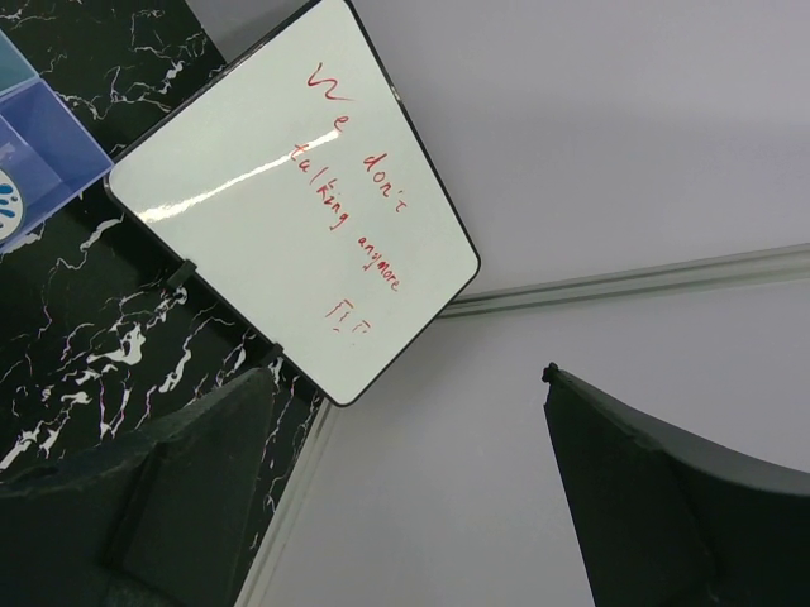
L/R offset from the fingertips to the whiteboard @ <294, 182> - 12.0 cm left
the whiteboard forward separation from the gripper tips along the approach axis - 36.1 cm
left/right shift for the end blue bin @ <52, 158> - 29.5 cm left
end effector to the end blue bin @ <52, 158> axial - 27.9 cm
